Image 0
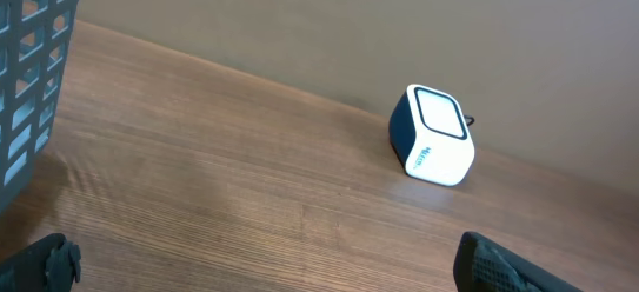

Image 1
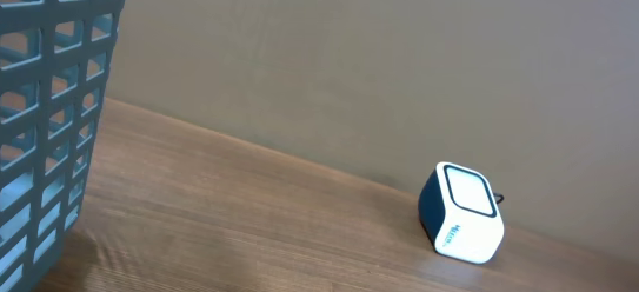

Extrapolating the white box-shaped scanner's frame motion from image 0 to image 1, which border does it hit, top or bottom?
bottom

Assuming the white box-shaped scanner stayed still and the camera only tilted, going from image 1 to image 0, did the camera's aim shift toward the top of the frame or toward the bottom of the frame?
toward the bottom of the frame

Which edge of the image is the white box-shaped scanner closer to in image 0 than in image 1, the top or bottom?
top

